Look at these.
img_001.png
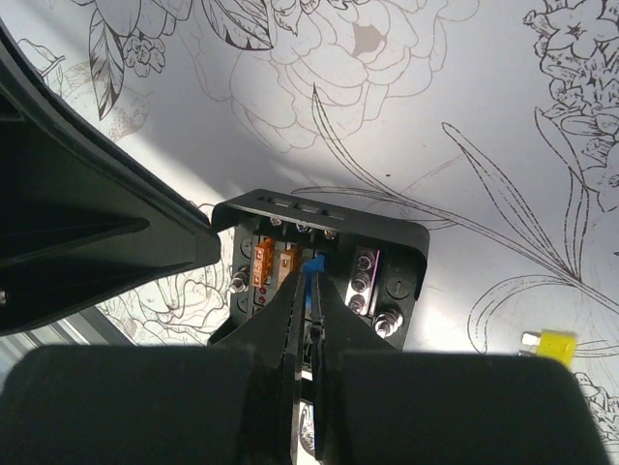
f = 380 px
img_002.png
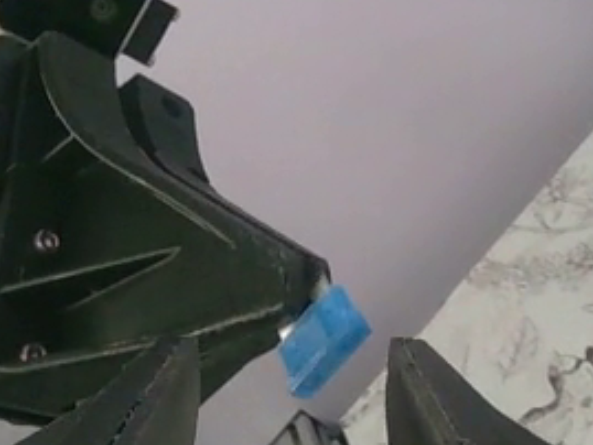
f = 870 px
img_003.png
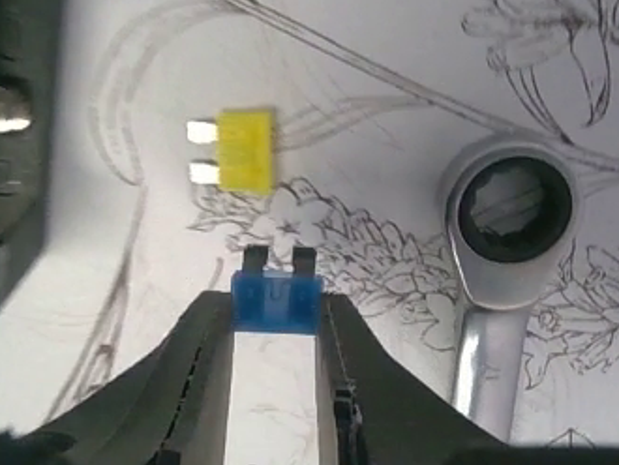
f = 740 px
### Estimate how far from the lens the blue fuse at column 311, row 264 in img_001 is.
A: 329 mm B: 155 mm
B: 155 mm

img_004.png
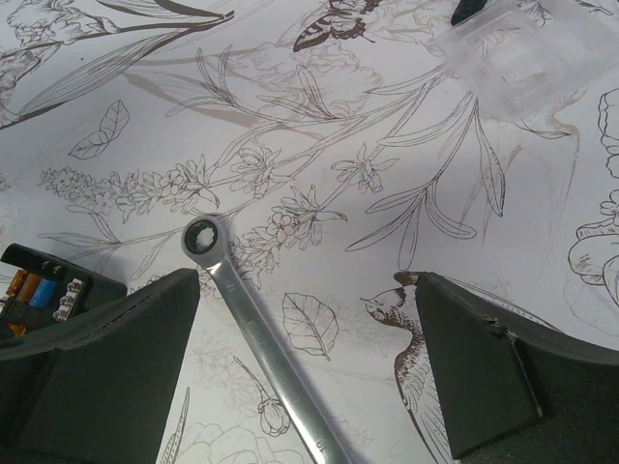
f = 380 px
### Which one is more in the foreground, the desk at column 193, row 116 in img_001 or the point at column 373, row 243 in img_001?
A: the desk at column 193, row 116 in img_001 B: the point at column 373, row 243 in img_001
B: the point at column 373, row 243 in img_001

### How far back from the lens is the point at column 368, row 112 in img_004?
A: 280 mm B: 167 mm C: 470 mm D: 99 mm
A: 280 mm

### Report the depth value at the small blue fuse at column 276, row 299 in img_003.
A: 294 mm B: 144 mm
B: 144 mm

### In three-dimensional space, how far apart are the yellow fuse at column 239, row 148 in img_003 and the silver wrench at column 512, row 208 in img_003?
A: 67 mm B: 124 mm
A: 67 mm

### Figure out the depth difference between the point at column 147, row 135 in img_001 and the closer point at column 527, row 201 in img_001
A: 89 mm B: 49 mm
B: 49 mm

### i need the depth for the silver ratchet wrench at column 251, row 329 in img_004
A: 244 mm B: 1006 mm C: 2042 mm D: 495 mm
A: 244 mm

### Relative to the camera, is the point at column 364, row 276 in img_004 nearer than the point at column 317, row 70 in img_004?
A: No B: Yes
B: Yes

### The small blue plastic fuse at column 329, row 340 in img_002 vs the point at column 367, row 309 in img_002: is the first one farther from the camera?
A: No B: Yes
A: No

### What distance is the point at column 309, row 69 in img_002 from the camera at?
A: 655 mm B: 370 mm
A: 655 mm

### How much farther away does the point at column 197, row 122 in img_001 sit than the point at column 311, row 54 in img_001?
27 mm

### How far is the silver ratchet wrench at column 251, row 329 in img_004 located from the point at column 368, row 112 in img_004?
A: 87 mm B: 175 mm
B: 175 mm

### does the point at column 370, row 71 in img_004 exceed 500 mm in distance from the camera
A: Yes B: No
B: No

